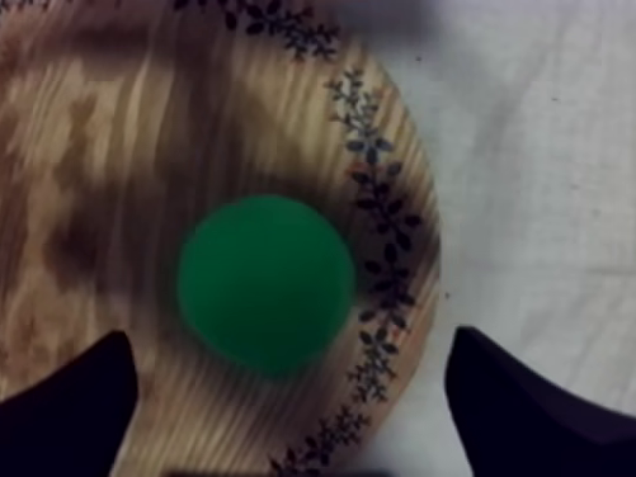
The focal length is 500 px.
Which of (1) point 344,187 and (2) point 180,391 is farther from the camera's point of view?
(2) point 180,391

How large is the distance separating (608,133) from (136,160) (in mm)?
222

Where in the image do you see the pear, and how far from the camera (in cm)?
(268, 283), 16.1 cm

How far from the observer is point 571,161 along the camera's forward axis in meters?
0.212

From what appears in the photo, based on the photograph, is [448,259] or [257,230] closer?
[257,230]

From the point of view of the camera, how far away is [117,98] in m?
0.191

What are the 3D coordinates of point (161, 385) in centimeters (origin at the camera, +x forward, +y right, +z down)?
(22.4, -7.6, 7.1)

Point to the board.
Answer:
(50, 216)

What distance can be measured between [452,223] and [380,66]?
0.077 meters

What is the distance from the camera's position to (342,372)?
0.219 metres

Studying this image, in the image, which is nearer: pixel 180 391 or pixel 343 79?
pixel 343 79

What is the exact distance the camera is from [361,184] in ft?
0.654

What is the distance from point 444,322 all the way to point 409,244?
4.9 cm

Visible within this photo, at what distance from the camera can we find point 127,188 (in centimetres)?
20.2

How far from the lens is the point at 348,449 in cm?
22.7

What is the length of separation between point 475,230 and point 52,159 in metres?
0.194

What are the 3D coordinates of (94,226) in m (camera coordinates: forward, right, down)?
(0.205, -0.100, -0.005)

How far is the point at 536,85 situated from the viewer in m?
0.203

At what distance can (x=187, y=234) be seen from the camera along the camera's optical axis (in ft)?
0.682
